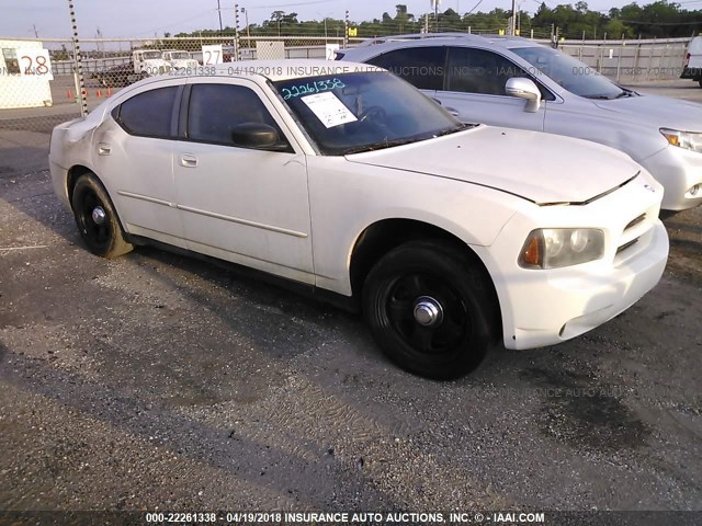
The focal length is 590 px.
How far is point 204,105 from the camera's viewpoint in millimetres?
4066

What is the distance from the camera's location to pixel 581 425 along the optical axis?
2826 mm

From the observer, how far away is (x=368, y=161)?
3281mm

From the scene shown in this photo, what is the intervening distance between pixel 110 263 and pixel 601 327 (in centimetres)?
396

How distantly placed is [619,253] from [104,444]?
8.89 ft

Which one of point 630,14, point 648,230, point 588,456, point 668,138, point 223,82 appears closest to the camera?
point 588,456

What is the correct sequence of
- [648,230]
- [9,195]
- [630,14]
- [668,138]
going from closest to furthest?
1. [648,230]
2. [668,138]
3. [9,195]
4. [630,14]

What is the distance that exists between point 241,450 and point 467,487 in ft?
3.35

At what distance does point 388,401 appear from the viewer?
10.0 ft

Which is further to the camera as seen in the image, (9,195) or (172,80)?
(9,195)

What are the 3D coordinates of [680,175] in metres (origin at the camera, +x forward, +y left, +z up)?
(4.82, -2.69, 0.71)

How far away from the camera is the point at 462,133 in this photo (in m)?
3.99

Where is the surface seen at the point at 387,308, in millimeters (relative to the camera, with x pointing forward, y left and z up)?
(3287, -204, -253)

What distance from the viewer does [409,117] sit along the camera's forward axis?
13.1 ft

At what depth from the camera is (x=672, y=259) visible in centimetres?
487

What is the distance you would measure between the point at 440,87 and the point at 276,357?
4.00m

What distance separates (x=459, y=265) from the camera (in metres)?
2.91

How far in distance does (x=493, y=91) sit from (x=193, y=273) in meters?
3.48

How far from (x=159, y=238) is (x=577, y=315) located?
10.3 feet

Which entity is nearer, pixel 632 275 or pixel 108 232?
pixel 632 275

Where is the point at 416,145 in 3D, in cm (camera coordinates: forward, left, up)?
(356, -39, 71)

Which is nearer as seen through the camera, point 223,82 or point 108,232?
point 223,82

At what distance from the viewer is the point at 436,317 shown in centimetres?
308
